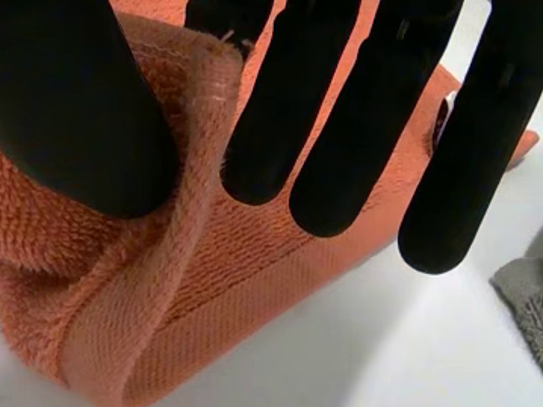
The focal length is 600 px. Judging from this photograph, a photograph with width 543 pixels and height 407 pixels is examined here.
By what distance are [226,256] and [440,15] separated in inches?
3.60

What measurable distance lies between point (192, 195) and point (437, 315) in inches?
6.06

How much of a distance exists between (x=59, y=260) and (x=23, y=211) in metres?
0.013

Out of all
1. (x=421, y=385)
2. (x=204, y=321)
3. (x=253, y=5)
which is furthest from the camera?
(x=421, y=385)

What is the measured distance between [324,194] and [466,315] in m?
0.132

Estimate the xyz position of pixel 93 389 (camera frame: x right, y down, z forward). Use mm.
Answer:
(-37, 38, 118)

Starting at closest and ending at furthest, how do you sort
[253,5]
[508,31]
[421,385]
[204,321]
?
[508,31], [253,5], [204,321], [421,385]

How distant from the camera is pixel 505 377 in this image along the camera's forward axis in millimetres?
220

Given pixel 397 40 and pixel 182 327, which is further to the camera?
pixel 182 327

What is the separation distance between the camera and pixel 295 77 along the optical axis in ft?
0.431

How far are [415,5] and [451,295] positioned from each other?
5.65 inches

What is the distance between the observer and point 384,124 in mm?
127

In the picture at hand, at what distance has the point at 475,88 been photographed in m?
0.119

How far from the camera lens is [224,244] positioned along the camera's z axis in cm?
18.2

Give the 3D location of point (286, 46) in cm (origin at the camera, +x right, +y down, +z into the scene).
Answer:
(0.3, -3.4, 13.1)

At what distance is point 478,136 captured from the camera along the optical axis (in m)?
0.118

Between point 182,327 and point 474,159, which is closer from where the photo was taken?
point 474,159

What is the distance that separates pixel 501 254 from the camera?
0.905 ft

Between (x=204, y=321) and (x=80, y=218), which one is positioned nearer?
(x=80, y=218)

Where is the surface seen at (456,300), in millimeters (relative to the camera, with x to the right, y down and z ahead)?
(73, 38, 235)

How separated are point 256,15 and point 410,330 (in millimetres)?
125

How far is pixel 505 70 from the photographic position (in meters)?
0.116

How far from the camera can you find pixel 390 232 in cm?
24.1
